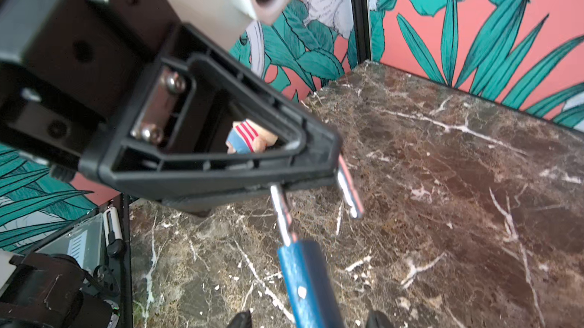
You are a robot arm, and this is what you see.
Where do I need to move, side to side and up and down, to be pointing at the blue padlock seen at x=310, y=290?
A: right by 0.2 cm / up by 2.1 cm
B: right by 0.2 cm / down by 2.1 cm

A

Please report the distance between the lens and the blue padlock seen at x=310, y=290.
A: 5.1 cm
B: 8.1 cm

B

